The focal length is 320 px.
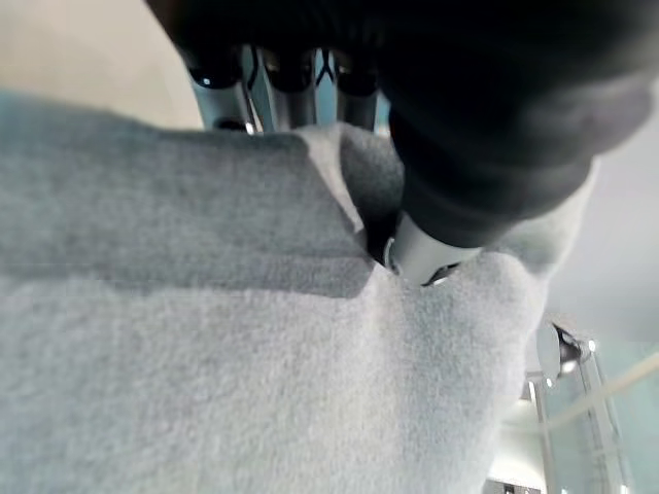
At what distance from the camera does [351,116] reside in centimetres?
13.0

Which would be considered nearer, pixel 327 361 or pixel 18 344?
pixel 18 344

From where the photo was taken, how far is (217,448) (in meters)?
0.084

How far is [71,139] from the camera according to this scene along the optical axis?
0.253ft

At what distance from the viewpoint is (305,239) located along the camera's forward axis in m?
0.099

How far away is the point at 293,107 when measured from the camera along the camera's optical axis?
0.125 meters

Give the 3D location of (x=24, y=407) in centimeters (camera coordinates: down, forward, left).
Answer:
(3.0, 6.8, 6.6)

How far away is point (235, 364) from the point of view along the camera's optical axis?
88 millimetres

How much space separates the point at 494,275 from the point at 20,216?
0.475 feet

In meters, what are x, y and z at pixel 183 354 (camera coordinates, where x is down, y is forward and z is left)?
(0.023, 0.084, 0.040)

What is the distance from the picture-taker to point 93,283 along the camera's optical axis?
79 mm

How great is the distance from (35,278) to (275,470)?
7.8 cm

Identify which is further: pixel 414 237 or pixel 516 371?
pixel 516 371

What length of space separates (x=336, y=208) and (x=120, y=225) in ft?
0.186

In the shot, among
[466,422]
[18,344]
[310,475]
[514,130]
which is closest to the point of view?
[514,130]

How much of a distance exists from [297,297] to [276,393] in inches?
1.11

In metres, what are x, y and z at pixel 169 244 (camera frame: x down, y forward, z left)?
(-0.006, 0.085, 0.044)

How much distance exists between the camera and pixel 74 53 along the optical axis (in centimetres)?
17.8

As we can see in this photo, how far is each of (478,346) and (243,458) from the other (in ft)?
0.292

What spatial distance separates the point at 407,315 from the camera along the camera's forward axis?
4.73 inches

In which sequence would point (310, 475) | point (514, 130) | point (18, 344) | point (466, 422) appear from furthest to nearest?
point (466, 422), point (310, 475), point (18, 344), point (514, 130)

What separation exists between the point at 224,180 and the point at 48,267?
0.150 ft

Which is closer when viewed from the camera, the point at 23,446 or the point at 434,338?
the point at 23,446
